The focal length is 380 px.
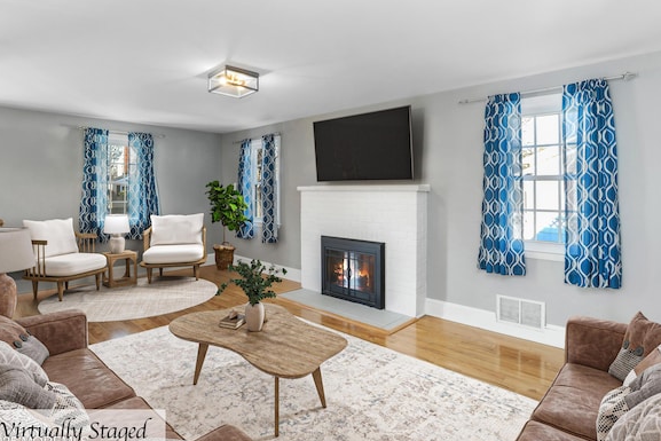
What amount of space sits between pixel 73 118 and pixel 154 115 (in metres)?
1.16

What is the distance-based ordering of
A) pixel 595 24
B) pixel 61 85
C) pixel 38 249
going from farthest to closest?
pixel 38 249
pixel 61 85
pixel 595 24

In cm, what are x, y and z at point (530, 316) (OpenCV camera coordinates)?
(190, 91, 351)

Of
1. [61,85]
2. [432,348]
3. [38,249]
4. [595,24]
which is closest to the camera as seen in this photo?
[595,24]

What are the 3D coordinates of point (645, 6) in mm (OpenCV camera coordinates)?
(1868, -1269, 2176)

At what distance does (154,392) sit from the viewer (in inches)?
103

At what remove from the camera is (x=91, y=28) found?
2.60 meters

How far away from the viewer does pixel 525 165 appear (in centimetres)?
362

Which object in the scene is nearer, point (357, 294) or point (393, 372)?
point (393, 372)

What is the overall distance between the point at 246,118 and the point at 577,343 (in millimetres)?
5001

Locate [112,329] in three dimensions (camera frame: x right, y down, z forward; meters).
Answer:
(-2.15, 1.08, 3.83)

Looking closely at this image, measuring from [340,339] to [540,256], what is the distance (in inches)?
86.5

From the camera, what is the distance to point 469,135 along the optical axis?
3868mm

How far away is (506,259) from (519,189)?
0.68m

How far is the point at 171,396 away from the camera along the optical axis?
2.56m

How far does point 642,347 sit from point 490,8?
2029 millimetres

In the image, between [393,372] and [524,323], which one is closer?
[393,372]

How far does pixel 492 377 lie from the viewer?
280 centimetres

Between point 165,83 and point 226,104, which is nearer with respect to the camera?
point 165,83

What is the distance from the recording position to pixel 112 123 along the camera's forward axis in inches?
233

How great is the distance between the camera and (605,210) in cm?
302

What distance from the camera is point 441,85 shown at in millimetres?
3849

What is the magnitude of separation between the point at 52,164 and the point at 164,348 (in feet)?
12.2
